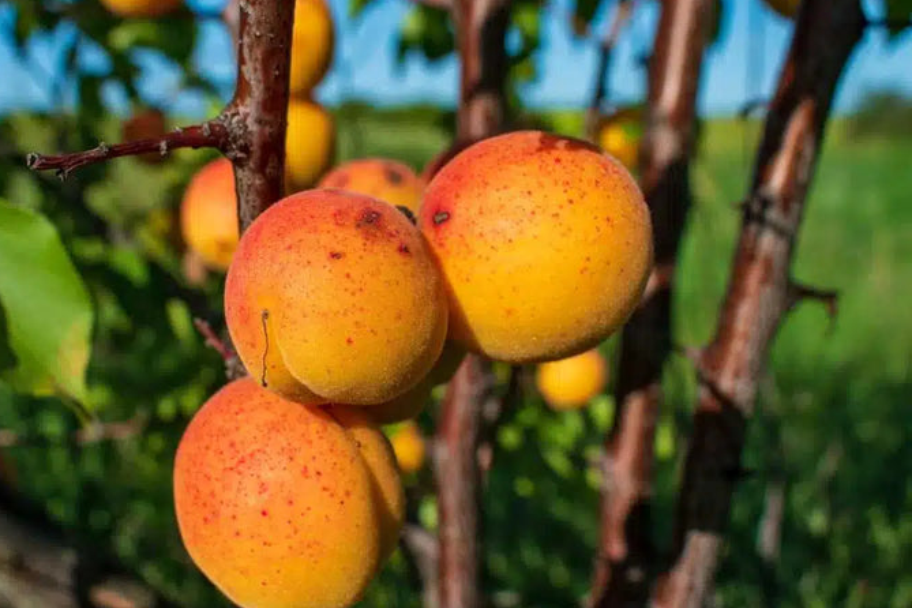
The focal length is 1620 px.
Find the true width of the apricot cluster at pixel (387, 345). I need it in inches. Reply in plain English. The estimated width of the apricot cluster at pixel (387, 345) is 3.1 inches.
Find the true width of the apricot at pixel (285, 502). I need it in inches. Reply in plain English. The estimated width of the apricot at pixel (285, 502) is 1.7 inches.
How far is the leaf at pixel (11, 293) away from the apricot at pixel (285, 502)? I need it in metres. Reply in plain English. Taking depth into account, the leaf at pixel (11, 293) and the apricot at pixel (285, 502) are 0.091 metres apart.
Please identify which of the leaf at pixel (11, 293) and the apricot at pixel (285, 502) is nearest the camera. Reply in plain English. For the leaf at pixel (11, 293) versus the apricot at pixel (285, 502), closer to the camera is the apricot.
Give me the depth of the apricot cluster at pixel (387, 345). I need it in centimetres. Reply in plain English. The camera sees the apricot cluster at pixel (387, 345) at a depth of 27.7 centimetres.
